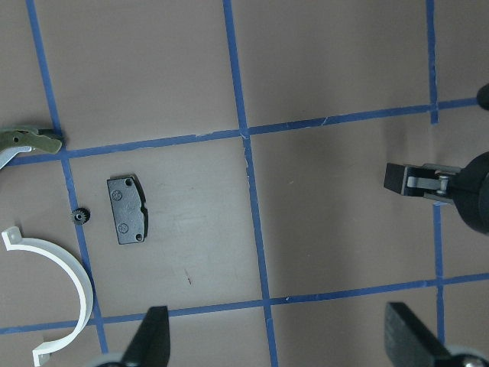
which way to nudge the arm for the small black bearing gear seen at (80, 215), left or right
left

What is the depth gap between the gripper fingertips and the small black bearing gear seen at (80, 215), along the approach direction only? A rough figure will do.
31 cm

